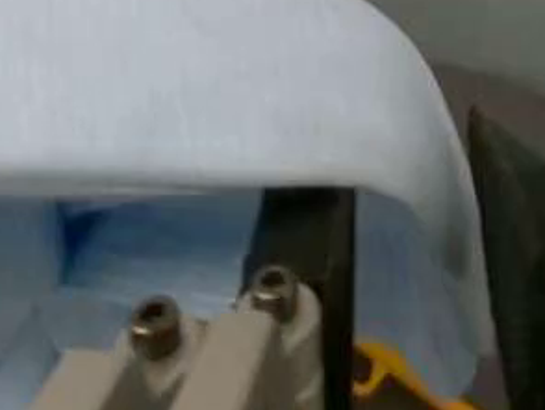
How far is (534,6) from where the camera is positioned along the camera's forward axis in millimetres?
392

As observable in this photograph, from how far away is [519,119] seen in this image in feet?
1.495

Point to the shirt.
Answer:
[112, 34]

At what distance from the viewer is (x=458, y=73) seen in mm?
448

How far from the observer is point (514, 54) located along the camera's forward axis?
0.425 m

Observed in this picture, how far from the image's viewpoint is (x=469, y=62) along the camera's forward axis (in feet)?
1.445

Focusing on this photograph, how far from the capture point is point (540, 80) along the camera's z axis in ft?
1.427

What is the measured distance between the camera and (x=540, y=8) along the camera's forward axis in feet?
1.288
